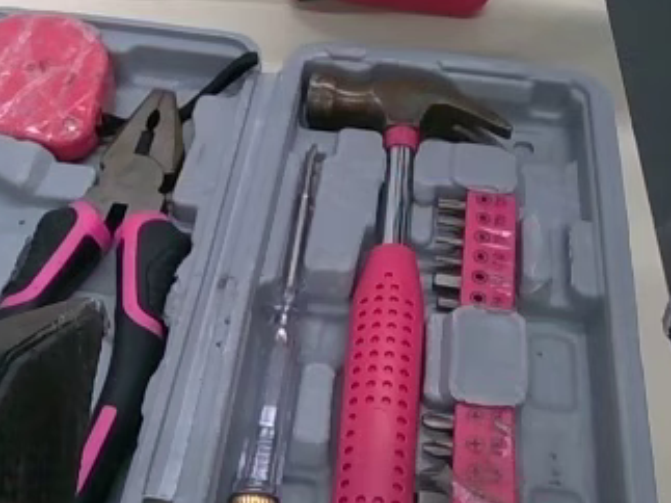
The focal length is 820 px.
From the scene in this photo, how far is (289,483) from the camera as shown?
0.22m

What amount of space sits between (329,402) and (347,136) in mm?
98

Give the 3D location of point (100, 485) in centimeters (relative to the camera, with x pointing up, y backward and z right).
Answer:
(-5.9, -20.5, -5.9)

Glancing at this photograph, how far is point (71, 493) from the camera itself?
8.7 cm

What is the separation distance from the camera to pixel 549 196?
0.901 ft

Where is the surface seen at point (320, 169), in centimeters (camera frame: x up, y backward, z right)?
(2.8, -27.7, -0.5)

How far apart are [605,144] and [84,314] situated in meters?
0.22

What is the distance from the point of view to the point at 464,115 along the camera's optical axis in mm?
286

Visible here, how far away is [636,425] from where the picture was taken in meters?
0.21

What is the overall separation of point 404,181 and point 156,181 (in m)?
0.08

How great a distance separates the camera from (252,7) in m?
0.35

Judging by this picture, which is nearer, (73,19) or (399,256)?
(399,256)

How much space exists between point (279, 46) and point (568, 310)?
0.16 metres

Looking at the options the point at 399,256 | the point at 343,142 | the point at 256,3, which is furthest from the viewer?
the point at 256,3

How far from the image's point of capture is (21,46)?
29.1 centimetres

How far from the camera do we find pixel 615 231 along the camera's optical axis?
0.838ft

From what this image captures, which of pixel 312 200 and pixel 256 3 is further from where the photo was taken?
pixel 256 3

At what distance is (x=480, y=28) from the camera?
349 mm

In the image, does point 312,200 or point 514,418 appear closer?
point 514,418

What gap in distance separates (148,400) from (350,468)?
0.186 ft

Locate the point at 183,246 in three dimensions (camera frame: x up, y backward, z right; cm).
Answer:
(0.2, -25.1, -4.6)

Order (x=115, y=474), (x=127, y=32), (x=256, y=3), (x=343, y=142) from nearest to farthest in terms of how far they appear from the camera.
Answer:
(x=115, y=474), (x=343, y=142), (x=127, y=32), (x=256, y=3)

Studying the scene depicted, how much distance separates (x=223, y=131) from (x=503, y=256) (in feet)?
0.34
